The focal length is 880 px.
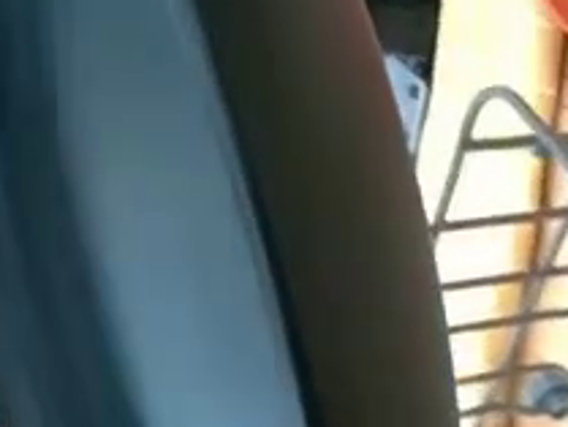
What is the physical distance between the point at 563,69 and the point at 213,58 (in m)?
0.436

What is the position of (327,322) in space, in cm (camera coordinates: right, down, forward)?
(0.3, 0.8, 6.3)

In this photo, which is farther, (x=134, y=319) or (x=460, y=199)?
(x=460, y=199)

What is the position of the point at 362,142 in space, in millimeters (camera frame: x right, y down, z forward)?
(6, -5, 70)

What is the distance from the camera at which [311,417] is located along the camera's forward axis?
0.061 metres

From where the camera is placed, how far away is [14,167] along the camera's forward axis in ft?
0.639

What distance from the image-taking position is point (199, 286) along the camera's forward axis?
151 mm

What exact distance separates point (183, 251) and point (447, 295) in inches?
15.29

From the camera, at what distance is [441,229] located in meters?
0.508

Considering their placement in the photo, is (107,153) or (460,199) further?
(460,199)

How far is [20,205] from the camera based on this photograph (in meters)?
0.197

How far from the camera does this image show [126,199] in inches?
6.50

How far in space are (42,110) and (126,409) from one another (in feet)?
0.205

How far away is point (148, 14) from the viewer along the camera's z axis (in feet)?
0.466

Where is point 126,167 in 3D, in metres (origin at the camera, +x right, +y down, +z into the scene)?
(-0.028, -0.008, 0.162)

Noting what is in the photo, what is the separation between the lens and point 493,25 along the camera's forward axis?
478mm

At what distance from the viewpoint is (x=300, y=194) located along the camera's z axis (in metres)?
0.064

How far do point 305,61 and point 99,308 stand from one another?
12.7cm

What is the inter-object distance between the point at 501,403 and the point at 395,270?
1.521 feet

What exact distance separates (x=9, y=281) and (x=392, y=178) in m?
0.149
